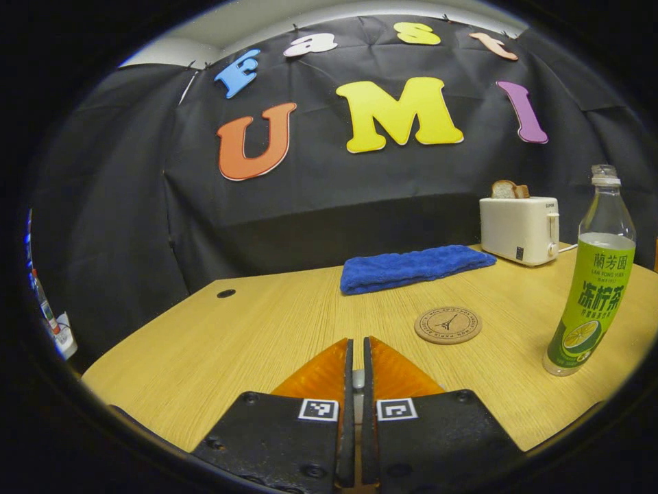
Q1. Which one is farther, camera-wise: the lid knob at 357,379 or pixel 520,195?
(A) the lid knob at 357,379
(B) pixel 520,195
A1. B

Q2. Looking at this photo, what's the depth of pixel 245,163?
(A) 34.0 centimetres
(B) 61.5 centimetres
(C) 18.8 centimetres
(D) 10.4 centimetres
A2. B

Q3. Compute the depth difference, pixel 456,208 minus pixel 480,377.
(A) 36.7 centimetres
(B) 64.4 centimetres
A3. A

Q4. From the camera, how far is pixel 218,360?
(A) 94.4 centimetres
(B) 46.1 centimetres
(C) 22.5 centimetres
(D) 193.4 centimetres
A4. C

